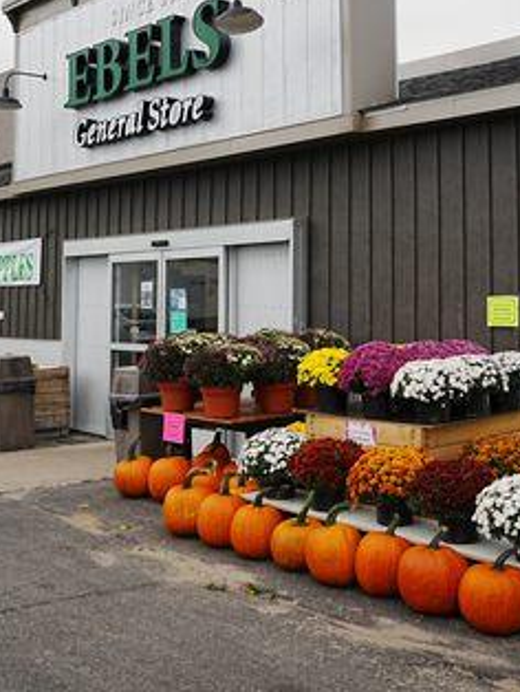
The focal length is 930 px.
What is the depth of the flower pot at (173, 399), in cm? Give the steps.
Opposite edges: (159, 396), (194, 396)
Physical size ≈ 29.1 cm
Size in pixels = 194 - 159 = 35 px
Distance = focal length × physical size / size in pixels = 930 × 29.1 / 35 = 773.2 cm
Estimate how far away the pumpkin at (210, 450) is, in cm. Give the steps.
Opposite edges: (191, 459), (232, 459)
Physical size ≈ 32.5 cm
Size in pixels = 232 - 191 = 41 px
Distance = focal length × physical size / size in pixels = 930 × 32.5 / 41 = 737.2 cm
